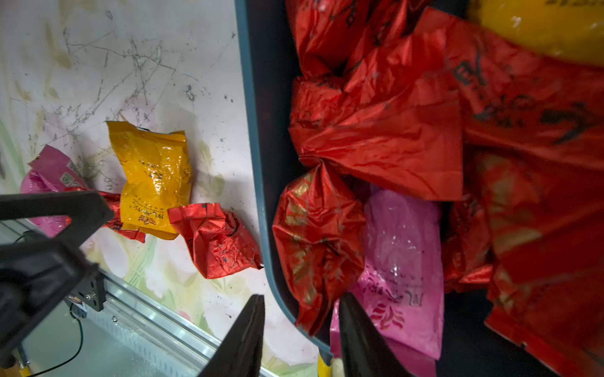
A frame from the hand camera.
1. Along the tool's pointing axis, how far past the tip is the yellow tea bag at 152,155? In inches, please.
I'd say 4.1in.
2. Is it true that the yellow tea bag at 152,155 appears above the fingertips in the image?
Yes.
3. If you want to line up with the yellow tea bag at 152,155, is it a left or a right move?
Left, as far as I can tell.
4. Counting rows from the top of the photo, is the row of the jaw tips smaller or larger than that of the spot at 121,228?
The row number is larger for the jaw tips.
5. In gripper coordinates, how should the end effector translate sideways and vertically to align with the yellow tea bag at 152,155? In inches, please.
Move 4.9in to the left and 1.2in up.
